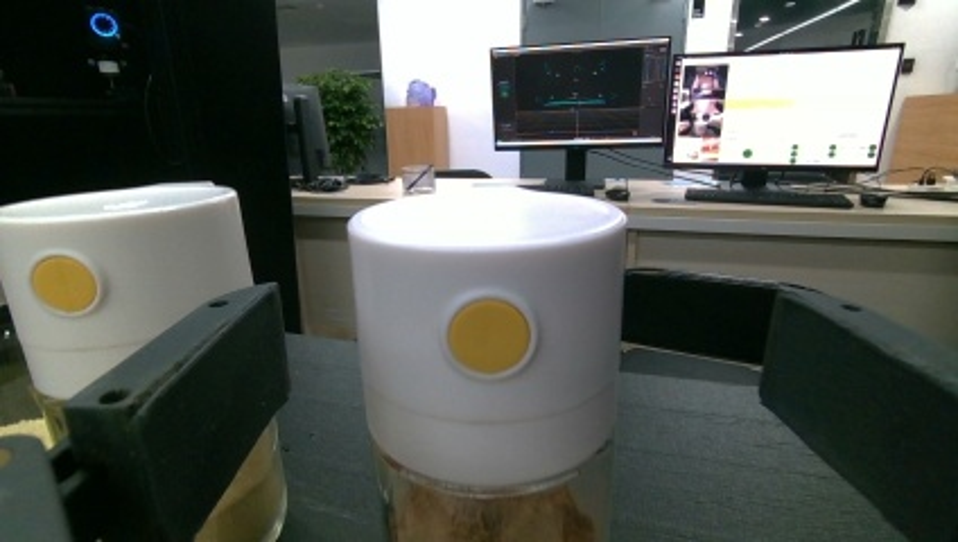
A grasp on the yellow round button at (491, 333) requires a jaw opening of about 0.5 inches.
